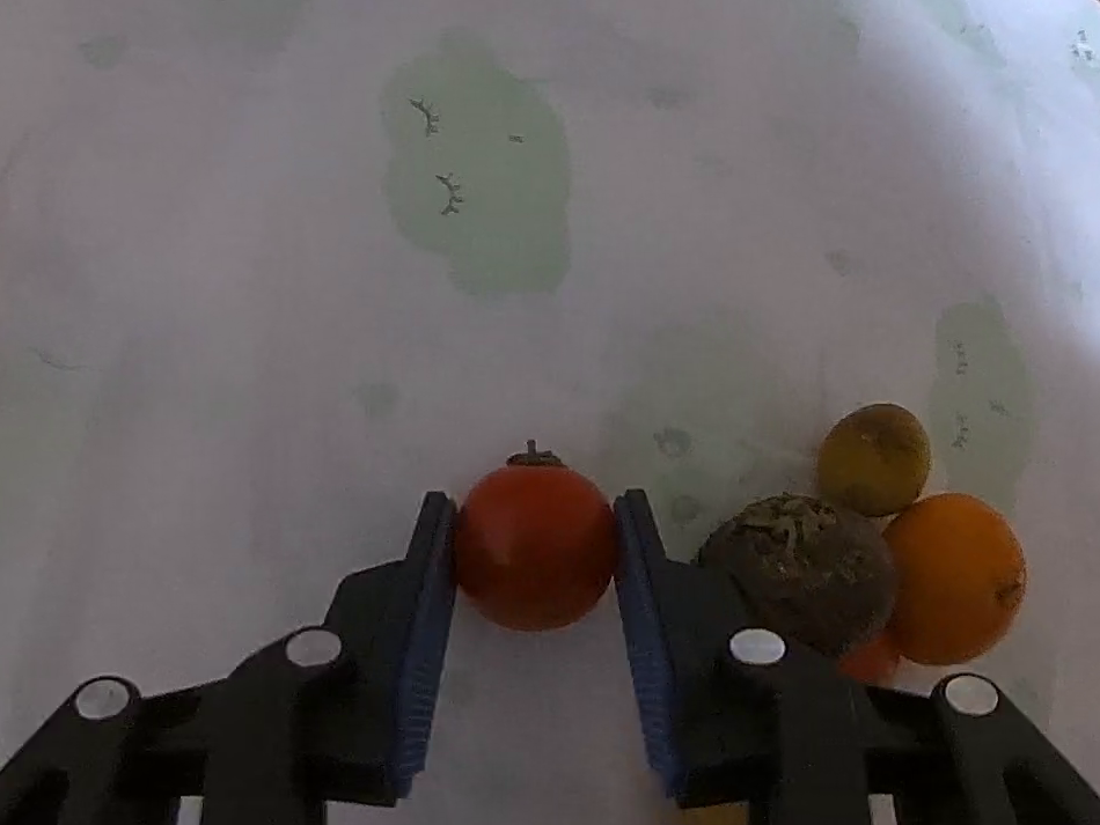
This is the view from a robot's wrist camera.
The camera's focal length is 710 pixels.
Counting pixel columns from the left edge, does the brown rough fruit at (815, 572) sit in a higher-numbered column than the round red-orange fruit at (539, 536)?
Answer:
yes
To push the dull yellow fruit at (873, 457) aside, should the gripper travel along the right or left part of the frame?
Answer:
right
Which way do you tap the brown rough fruit at (815, 572), right or left in this view, to close the gap between it and the round red-orange fruit at (539, 536)?
Answer:
left
Which vertical rule-of-thirds line is the dull yellow fruit at (873, 457) farther from: right or left?
Answer:
left
